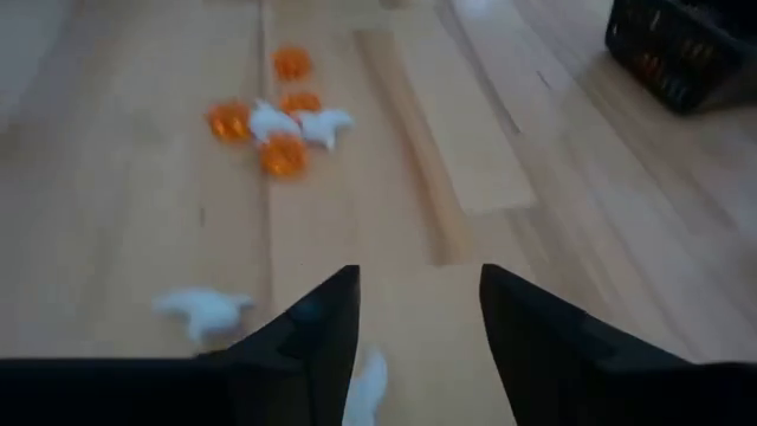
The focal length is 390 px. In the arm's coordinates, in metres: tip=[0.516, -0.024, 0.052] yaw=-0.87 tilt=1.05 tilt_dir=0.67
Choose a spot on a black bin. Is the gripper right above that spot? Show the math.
Black bin: at (681, 42)
Going straight down, the gripper lands at: (401, 348)
Offset right in the picture ≈ 0.164 m
Offset up in the picture ≈ 0.165 m
Picture right, in the arm's axes = (cos(yaw), sin(yaw)) = (cos(-0.87), sin(-0.87)) = (0.645, -0.764)
Picture up, in the arm's axes = (-sin(yaw), cos(yaw)) = (0.764, 0.645)
Move = offset right × picture right + offset up × picture up = 0.164 × (0.645, -0.764) + 0.165 × (0.764, 0.645) = (0.232, -0.019) m
Target = tip + move = (0.516, -0.024) + (0.232, -0.019) = (0.748, -0.043) m
Distance to move = √(0.232² + (-0.019)²) = 0.233 m
Lined up (within 0.02 m)? 0.233 ≥ 0.02, so no
